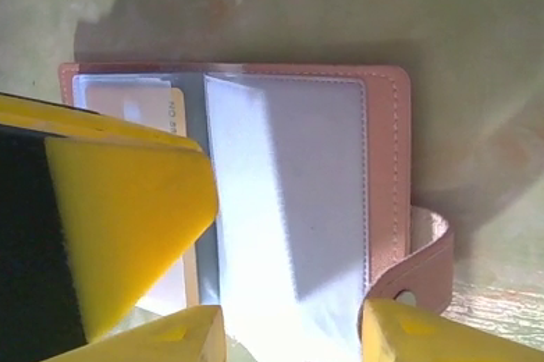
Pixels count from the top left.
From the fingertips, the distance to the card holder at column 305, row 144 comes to 8 centimetres.
